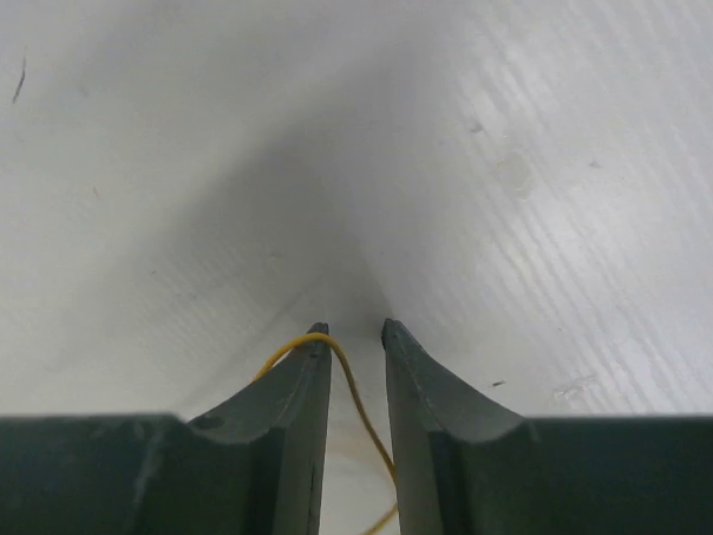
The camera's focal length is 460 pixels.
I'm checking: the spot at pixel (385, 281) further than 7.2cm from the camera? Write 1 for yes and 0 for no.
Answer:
1
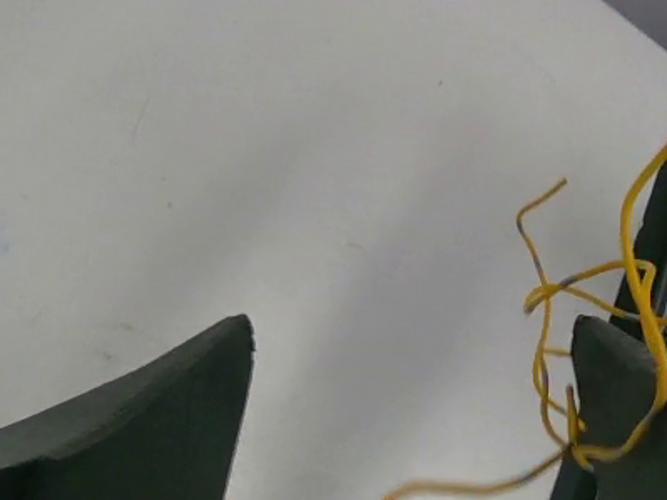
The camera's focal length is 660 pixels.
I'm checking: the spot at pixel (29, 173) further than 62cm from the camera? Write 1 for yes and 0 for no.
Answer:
0
